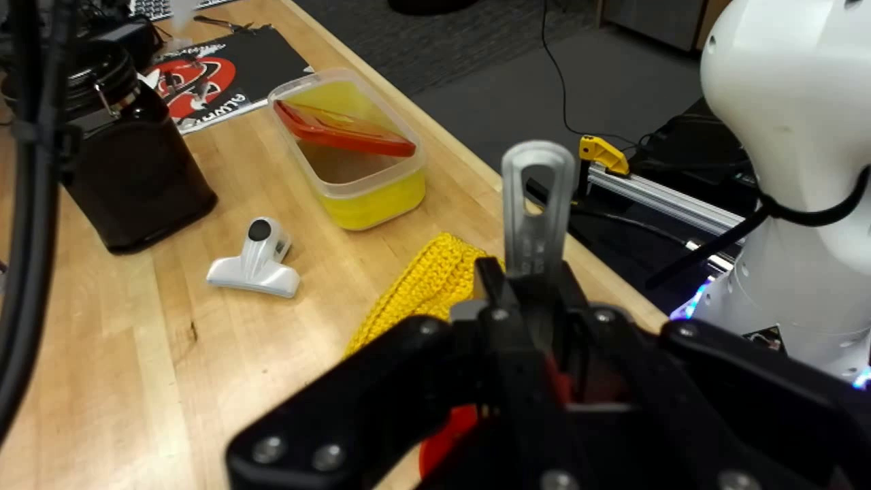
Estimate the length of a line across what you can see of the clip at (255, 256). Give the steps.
Actual size ≈ 6.8 cm
Edges: (250, 290), (262, 217)
Apparent size = √((262 - 250)² + (290 - 217)²) = 74 px
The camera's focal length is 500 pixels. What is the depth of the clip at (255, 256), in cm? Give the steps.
Distance = focal length × actual size / apparent size = 500 × 6.8 / 74 = 45.9 cm
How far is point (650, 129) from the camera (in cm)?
226.4
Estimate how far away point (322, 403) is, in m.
0.09
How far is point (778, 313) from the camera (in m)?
0.43
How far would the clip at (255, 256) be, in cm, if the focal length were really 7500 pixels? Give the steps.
Distance = focal length × actual size / apparent size = 7500 × 6.8 / 74 = 689.2 cm
